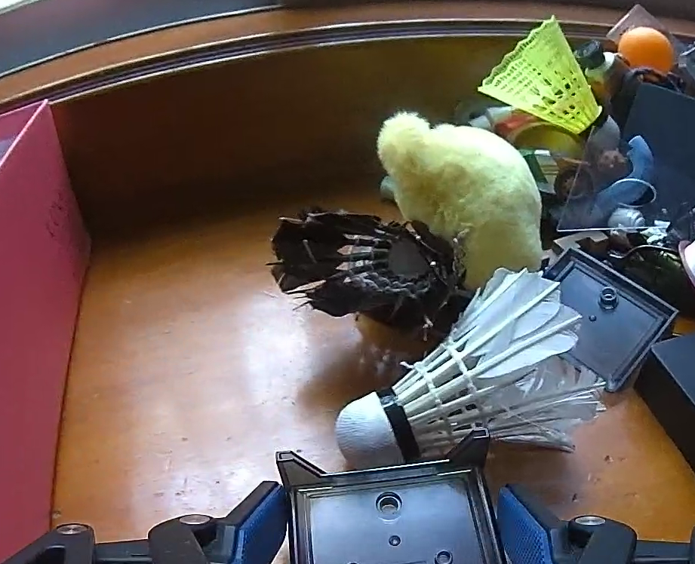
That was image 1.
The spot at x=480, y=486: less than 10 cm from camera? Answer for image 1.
no
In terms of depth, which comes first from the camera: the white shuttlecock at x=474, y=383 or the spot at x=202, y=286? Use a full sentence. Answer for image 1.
Weighing the white shuttlecock at x=474, y=383 against the spot at x=202, y=286 for camera distance, the nearer is the white shuttlecock at x=474, y=383.
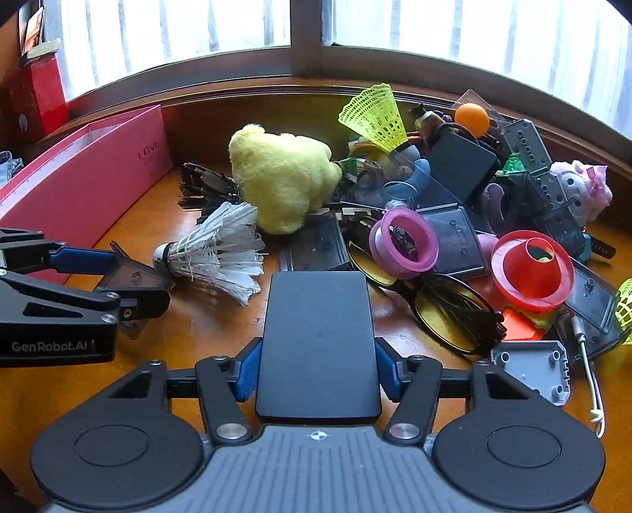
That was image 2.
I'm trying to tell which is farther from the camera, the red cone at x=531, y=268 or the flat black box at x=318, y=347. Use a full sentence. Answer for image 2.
Comparing the red cone at x=531, y=268 with the flat black box at x=318, y=347, the object at greater depth is the red cone.
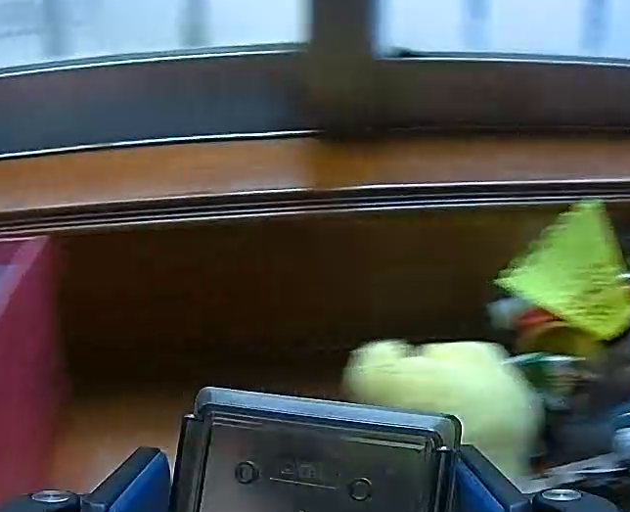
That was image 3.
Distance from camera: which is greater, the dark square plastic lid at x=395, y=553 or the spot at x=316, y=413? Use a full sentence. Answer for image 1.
Of the dark square plastic lid at x=395, y=553 and the spot at x=316, y=413, the more distant from the viewpoint is the spot at x=316, y=413.
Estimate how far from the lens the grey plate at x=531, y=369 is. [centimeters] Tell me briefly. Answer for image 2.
The grey plate at x=531, y=369 sits 14.4 cm from the camera.
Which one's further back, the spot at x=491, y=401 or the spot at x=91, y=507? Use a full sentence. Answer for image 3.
Of the two, the spot at x=491, y=401 and the spot at x=91, y=507, the farther is the spot at x=491, y=401.
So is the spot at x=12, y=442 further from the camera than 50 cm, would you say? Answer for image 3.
no
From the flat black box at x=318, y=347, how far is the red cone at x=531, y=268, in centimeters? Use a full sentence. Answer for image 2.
The 3D distance between the flat black box at x=318, y=347 and the red cone at x=531, y=268 comes to 15.2 cm.
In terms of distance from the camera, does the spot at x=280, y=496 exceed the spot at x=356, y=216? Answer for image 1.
no
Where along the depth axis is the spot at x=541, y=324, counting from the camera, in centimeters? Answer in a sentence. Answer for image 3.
The distance between the camera and the spot at x=541, y=324 comes out to 36.0 cm.
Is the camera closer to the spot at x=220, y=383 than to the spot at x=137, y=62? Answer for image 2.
yes
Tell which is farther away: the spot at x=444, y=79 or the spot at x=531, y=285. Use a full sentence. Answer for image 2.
Of the spot at x=444, y=79 and the spot at x=531, y=285, the one sitting further away is the spot at x=444, y=79.
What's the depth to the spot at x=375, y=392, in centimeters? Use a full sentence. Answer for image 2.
The spot at x=375, y=392 lies at roughly 10.9 cm from the camera.
